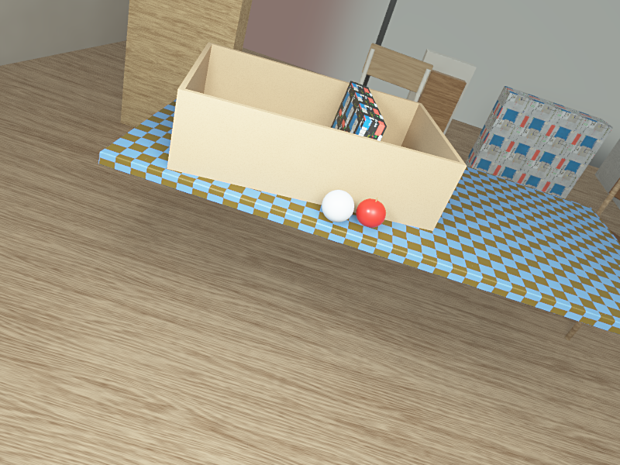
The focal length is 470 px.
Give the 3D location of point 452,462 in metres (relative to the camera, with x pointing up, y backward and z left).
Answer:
(-0.789, -1.608, -0.488)

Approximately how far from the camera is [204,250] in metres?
2.165

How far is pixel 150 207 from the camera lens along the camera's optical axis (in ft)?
7.618

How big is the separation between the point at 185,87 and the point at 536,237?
929mm

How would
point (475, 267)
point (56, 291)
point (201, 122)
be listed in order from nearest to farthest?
point (201, 122) → point (475, 267) → point (56, 291)

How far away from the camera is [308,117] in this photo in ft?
4.317

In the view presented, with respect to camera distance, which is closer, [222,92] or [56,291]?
[222,92]

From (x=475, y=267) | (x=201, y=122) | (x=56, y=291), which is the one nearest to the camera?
(x=201, y=122)

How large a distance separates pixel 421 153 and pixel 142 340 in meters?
1.200

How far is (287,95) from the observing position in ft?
4.197

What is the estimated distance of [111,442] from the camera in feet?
4.380

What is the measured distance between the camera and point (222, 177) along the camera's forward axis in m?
0.978

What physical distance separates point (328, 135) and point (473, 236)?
44.2cm

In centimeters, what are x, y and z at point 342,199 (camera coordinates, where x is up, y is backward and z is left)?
(6.6, -93.9, -6.6)

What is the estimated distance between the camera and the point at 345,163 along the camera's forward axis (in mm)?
972

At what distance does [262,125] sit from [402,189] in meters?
0.329

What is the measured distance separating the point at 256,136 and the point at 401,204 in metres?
0.349

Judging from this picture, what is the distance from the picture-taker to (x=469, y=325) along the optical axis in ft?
7.471

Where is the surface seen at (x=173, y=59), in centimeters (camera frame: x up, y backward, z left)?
(100.4, -271.5, 78.8)

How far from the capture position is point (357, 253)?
2.520 m

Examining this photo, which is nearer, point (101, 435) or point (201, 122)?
point (201, 122)

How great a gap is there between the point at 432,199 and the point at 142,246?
1449 millimetres
